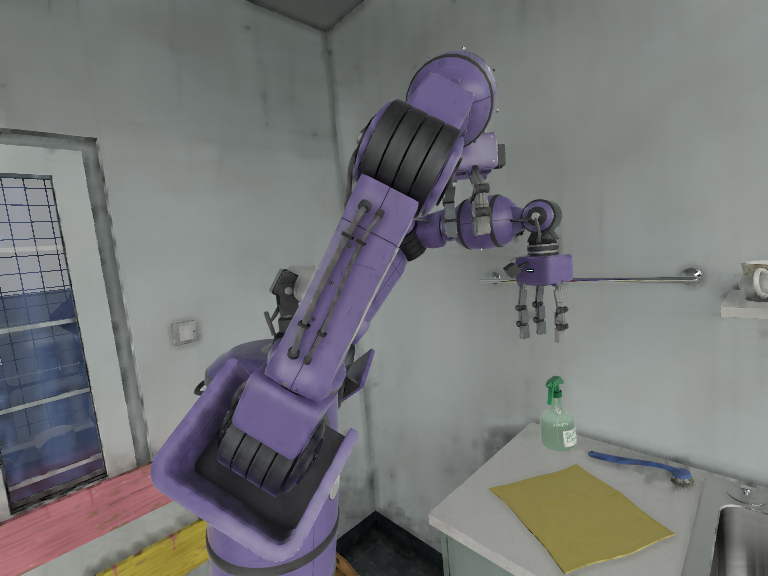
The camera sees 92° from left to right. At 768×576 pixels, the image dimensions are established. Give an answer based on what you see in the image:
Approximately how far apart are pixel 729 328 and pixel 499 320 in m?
0.640

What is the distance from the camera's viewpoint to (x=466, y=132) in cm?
49.2

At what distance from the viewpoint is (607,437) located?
1.192m

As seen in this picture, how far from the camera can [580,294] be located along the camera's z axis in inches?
46.79

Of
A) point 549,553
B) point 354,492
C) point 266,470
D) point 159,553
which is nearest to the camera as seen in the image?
point 266,470

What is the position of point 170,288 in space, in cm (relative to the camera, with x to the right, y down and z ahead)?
(-80.7, 0.2, 140.2)

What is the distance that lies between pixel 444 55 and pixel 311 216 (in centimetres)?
142.6

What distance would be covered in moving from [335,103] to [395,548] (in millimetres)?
2358

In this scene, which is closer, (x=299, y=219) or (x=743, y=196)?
(x=743, y=196)

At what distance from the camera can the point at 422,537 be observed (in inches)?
74.77

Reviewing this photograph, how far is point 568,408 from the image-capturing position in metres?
1.268

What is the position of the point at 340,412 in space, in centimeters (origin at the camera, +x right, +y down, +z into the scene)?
(-23.1, 66.1, 197.0)

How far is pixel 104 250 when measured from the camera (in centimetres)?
130.0

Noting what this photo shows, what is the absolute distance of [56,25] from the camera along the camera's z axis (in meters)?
1.169

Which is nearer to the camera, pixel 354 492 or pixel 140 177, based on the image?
pixel 140 177

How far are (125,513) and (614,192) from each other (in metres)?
1.800

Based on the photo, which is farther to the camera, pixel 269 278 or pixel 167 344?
pixel 269 278

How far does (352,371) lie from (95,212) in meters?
1.111

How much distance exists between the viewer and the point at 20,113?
1116 mm

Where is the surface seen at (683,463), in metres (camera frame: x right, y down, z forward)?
(0.853, 0.500, 1.056)

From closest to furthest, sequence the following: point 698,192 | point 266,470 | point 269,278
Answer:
point 266,470 → point 698,192 → point 269,278

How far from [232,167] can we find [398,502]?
1.860 meters

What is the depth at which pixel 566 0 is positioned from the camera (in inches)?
43.27
